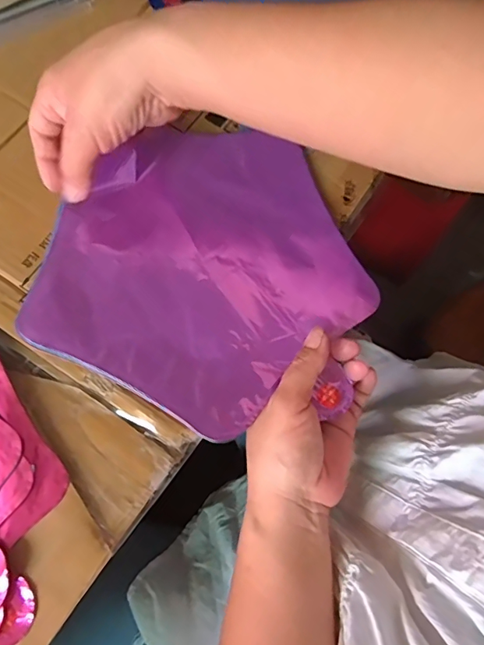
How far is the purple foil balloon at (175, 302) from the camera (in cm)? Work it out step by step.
Opposite edges: (97, 165), (371, 314)
True size ≈ 22.4 cm
Size in the image = sqrt((371 - 97)^2 + (314 - 165)^2) = 312 px
Focal length ≈ 480 px
Distance = focal length * true size / size in the image = 480 * 22.4 / 312 = 34.5 cm
